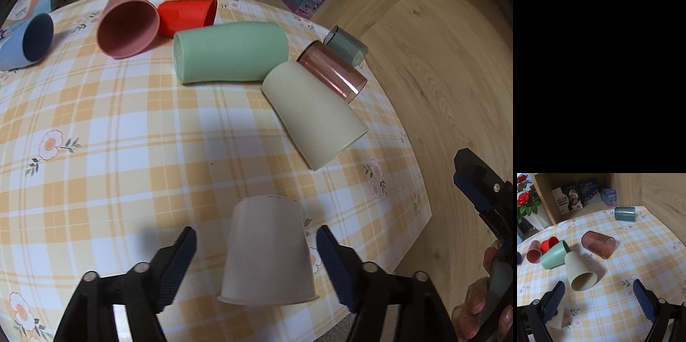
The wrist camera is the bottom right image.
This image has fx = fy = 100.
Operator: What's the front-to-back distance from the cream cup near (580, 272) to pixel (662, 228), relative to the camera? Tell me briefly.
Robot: Depth difference is 152 mm.
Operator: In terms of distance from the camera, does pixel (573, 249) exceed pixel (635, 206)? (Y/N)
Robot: N.
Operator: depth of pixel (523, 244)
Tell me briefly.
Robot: Depth: 479 mm.
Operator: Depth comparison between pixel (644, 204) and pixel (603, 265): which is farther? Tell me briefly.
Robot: It's pixel (644, 204).
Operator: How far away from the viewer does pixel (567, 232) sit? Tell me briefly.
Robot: 437 mm from the camera.
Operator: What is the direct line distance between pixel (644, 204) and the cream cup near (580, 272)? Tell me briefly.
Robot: Looks like 548 mm.
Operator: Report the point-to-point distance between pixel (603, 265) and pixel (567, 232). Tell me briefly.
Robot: Approximately 265 mm.
